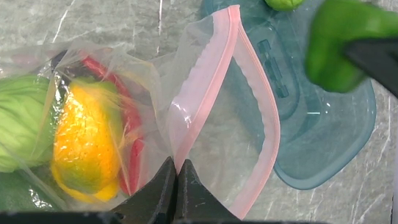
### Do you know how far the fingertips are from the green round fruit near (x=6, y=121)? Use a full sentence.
The distance separating the green round fruit near (x=6, y=121) from the fingertips is 18.6 centimeters.

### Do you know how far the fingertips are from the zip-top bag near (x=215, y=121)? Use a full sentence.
The distance separating the zip-top bag near (x=215, y=121) from the fingertips is 30.3 centimeters.

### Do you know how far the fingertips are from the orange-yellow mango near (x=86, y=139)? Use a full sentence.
The distance separating the orange-yellow mango near (x=86, y=139) from the fingertips is 13.5 centimeters.

